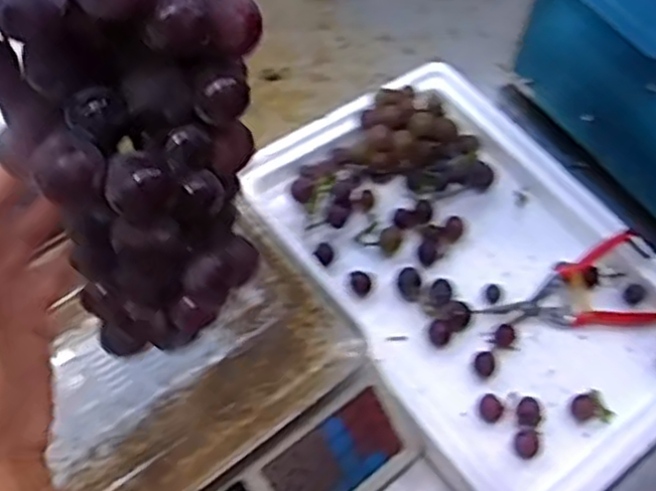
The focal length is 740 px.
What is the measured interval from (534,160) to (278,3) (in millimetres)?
428

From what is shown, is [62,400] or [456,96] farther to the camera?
[456,96]

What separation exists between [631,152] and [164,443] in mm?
556

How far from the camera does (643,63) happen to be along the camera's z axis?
0.703 metres

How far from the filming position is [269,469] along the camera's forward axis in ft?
1.855

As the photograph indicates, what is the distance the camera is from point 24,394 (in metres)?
0.305

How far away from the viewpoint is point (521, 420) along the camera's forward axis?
64.3cm

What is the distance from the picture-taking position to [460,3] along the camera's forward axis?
1.005 m

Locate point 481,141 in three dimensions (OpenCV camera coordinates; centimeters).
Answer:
(17.1, -11.6, 82.0)

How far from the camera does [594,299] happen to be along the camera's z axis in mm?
715

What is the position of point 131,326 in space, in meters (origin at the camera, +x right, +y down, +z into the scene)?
(-0.085, 0.035, 0.324)

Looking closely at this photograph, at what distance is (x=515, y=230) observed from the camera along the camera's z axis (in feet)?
2.555

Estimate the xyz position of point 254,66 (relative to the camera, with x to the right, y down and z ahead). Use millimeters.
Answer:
(-91, -221, 916)

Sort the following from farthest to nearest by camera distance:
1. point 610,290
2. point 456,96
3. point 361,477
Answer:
point 456,96 > point 610,290 > point 361,477

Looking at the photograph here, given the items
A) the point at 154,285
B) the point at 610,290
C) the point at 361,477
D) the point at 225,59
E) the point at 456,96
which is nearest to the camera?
the point at 225,59

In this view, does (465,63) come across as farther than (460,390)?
Yes

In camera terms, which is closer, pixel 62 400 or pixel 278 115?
pixel 62 400

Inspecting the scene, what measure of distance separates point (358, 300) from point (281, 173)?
16.8cm

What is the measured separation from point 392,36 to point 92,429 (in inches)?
25.96

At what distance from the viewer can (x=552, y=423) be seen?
648 mm

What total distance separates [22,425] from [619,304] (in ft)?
1.921

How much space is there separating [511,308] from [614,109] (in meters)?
0.246

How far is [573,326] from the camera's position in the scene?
706 mm
